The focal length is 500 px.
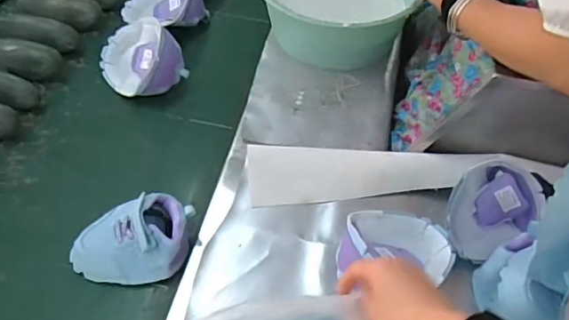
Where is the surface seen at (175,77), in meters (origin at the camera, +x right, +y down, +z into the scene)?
(-0.192, -0.144, 0.905)

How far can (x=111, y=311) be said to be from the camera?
657mm

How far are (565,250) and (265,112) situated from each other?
19.67 inches

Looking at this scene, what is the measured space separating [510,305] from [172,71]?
65.1 cm

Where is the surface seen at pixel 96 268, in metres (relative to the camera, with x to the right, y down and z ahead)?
(-0.254, 0.148, 0.678)

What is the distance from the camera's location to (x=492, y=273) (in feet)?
2.105

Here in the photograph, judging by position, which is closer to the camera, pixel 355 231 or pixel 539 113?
pixel 355 231

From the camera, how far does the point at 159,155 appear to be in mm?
822

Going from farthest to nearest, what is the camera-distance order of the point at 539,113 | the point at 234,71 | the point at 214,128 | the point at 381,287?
the point at 234,71, the point at 214,128, the point at 539,113, the point at 381,287

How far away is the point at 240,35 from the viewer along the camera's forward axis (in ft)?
3.414

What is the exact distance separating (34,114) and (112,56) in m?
0.178

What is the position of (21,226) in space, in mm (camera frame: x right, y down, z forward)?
(-385, 98, 742)

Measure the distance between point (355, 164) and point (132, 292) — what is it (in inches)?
14.60

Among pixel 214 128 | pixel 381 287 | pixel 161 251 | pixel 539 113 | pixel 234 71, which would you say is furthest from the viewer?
pixel 234 71

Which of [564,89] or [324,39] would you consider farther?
[324,39]

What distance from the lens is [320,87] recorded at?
0.919 meters

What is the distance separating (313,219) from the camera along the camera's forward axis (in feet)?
2.397

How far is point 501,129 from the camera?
2.544 feet

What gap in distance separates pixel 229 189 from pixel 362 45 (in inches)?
14.87

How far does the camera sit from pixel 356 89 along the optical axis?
3.015 ft

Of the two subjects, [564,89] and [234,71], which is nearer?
[564,89]

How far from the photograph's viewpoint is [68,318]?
64.9 centimetres

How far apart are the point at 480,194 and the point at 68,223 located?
0.594 m
